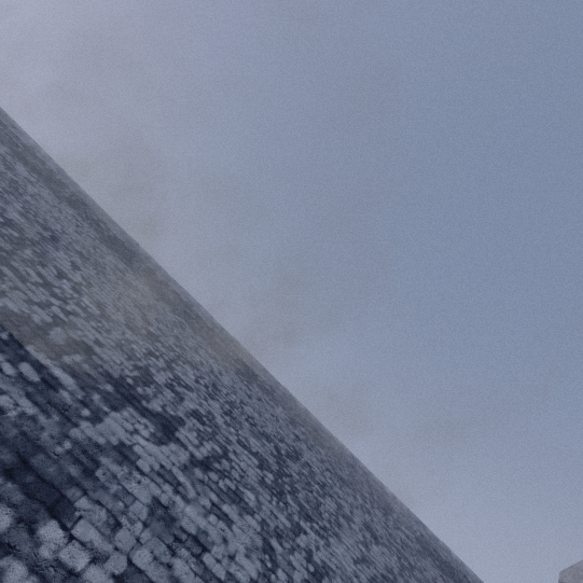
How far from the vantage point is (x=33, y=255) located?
22.7ft

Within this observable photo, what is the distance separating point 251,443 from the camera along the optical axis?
7.37 meters

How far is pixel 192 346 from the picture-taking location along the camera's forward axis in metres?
8.93

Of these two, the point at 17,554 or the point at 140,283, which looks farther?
the point at 140,283

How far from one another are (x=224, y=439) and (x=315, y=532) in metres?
2.52

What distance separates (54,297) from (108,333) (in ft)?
3.66

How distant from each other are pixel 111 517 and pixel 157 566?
2.58 ft

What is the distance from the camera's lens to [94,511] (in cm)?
388

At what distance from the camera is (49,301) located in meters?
6.17

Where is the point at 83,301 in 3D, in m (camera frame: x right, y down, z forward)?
(-4.20, 0.22, 6.95)

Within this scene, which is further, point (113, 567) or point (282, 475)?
point (282, 475)

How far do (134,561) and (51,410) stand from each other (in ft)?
7.06

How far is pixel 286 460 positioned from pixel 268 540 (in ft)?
7.91

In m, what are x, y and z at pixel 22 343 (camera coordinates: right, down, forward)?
(-3.92, 0.77, 4.99)

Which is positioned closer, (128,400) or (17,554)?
(17,554)

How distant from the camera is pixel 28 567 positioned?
122 inches

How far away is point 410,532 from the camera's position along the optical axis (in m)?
9.82

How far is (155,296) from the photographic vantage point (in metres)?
9.67

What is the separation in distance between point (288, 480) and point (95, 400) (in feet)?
14.3

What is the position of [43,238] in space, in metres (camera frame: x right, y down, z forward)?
(-5.51, -1.15, 7.71)

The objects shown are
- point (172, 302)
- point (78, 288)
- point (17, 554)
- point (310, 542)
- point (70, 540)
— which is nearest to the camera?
point (17, 554)

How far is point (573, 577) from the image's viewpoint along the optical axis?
12.6m

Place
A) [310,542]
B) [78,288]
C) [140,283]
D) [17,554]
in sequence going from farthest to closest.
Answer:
[140,283], [78,288], [310,542], [17,554]
